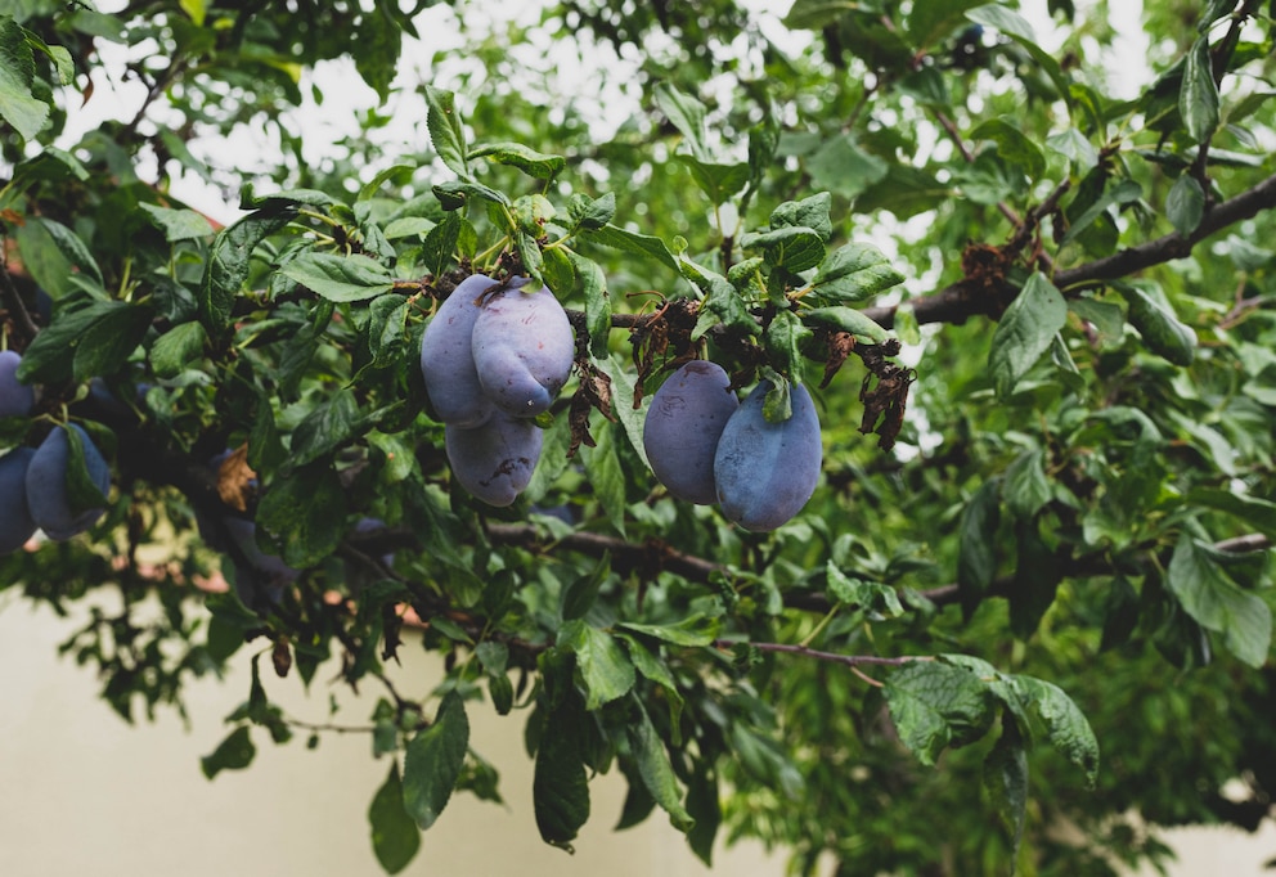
Query: Teleop here, how wide is the cluster of plums @ x=495, y=379 so I can set the jaws?
1. 1.8 in
2. 0.7 in
3. 2.9 in
4. 1.2 in
Result: 1
Query: Of the plum @ x=455, y=356 and the cluster of plums @ x=495, y=379, name the bigger one.
1. the cluster of plums
2. the plum
Result: 1
Query: Estimate how far from the lens the cluster of plums @ x=495, y=379 is.
1. 18.7 in
2. 37.2 in
3. 73.8 in
4. 9.4 in
Result: 1
Query: Distance from the plum @ x=455, y=356 to the cluster of plums @ x=495, y=379 in inches?
Result: 1.0 in
